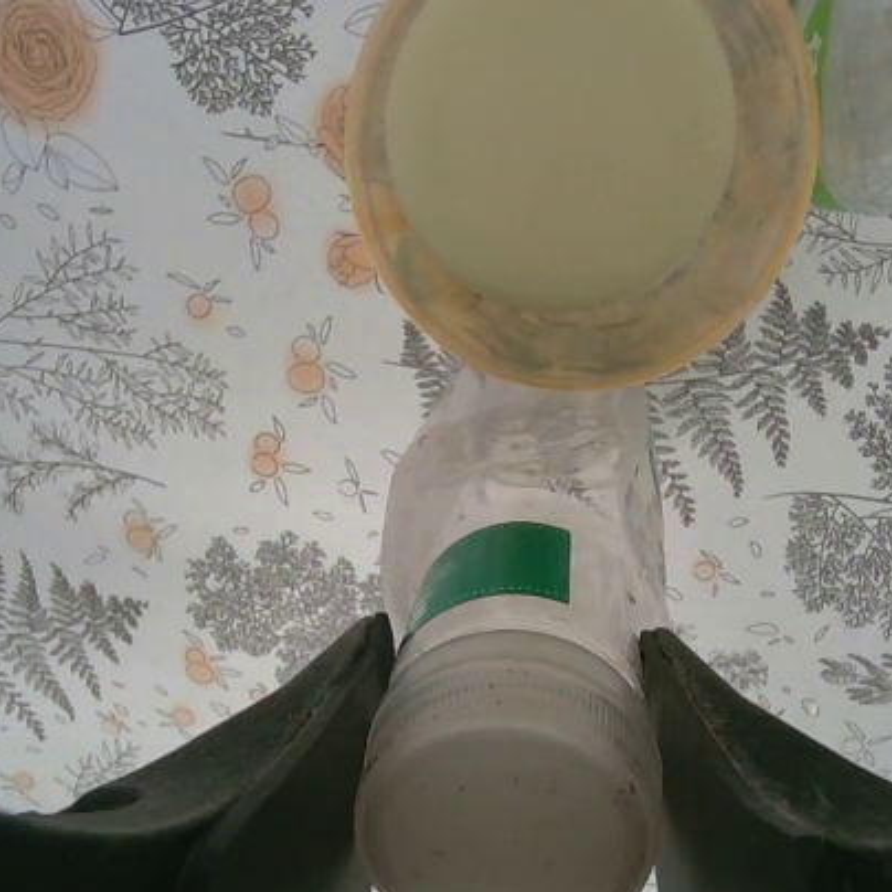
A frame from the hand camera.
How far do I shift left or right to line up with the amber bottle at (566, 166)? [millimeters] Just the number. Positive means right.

5

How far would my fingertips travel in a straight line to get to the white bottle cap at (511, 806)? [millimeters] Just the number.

43

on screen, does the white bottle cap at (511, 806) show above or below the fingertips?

below

